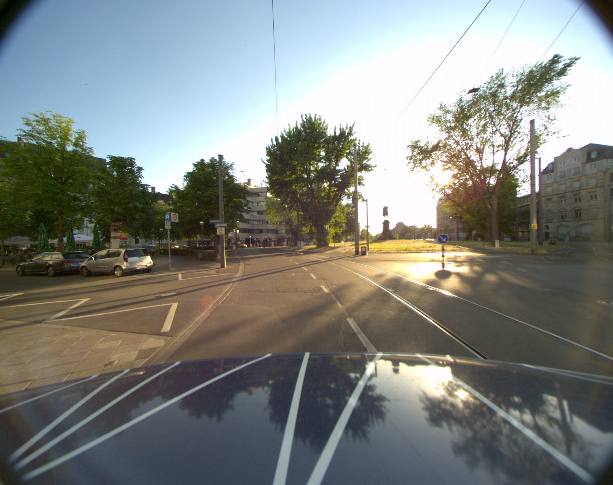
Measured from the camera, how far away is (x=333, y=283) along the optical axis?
8326mm

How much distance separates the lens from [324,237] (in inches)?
1376

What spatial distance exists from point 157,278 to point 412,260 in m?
15.6

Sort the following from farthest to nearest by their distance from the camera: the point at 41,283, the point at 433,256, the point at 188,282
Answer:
the point at 433,256
the point at 41,283
the point at 188,282

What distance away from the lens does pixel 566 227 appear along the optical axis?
52.2 meters

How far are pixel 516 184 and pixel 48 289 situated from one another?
51.3 metres

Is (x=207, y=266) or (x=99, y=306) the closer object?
(x=99, y=306)

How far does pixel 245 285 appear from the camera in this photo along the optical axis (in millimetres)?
8747

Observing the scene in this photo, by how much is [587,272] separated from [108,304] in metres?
18.1

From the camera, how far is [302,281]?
353 inches

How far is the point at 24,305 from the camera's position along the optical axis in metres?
6.64

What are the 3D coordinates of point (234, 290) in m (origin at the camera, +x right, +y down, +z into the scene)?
(-2.68, 1.69, 7.92)

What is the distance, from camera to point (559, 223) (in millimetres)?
61681

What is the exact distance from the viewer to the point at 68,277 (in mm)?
12796

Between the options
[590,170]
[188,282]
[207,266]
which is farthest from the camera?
[590,170]

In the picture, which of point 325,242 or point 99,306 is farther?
point 325,242

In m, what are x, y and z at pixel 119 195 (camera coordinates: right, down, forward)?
(-13.20, -3.49, 15.10)

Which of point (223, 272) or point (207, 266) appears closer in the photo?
point (223, 272)

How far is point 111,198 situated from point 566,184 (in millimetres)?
97248

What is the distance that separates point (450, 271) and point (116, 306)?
493 inches

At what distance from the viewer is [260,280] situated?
991 cm

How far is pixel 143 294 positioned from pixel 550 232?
9590 cm

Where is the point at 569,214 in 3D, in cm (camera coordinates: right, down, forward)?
(7216, -829, 5934)
